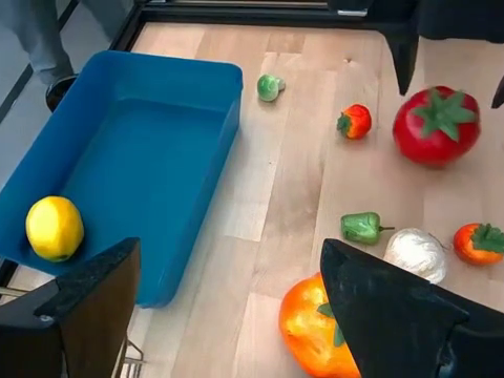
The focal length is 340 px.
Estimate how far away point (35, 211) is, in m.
0.325
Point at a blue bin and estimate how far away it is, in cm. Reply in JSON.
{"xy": [139, 158], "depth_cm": 39.6}
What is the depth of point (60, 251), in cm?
31.9
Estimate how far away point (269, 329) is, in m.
0.287
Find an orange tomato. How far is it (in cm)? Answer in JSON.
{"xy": [316, 326], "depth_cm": 23.1}
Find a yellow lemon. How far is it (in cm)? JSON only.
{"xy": [55, 228], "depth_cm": 31.8}
